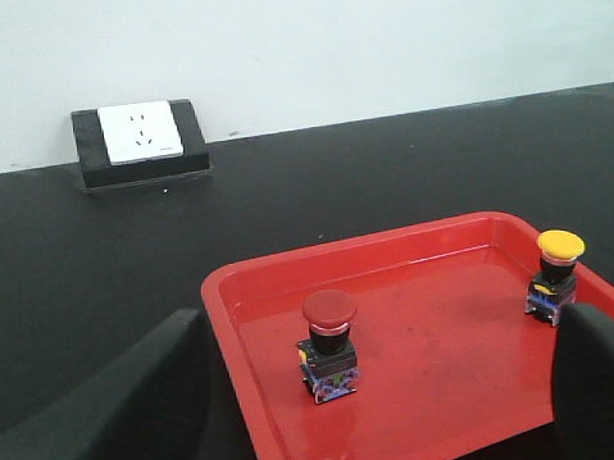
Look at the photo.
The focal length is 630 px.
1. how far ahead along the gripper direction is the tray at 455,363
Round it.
13 inches more.
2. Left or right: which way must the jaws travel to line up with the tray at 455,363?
Pretty sure it's right.
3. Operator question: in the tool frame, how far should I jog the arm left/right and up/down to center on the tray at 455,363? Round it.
Go 2 inches right and 9 inches down.
